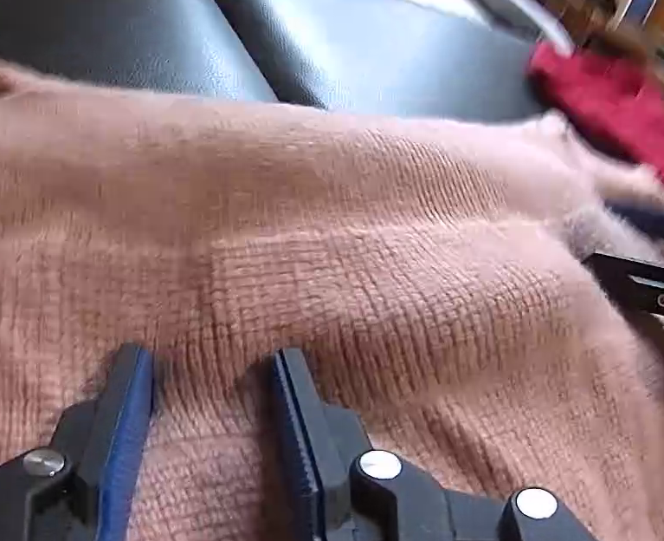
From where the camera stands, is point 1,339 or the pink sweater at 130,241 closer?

I'd say point 1,339.

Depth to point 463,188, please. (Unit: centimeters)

Somewhere near 18.1 cm.

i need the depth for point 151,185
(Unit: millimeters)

Roughly 131 mm.

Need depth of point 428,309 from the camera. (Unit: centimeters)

13.2 cm or so.

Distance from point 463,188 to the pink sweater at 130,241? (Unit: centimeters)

My estimate is 11.4 cm.

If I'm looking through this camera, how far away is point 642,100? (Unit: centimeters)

The camera is 56.4 cm from point 642,100.

